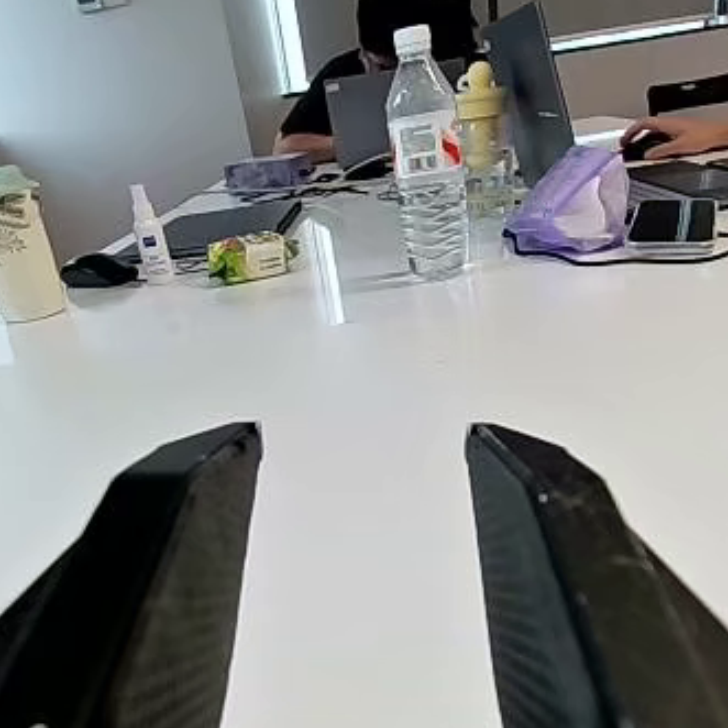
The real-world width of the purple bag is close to 10.0 cm.
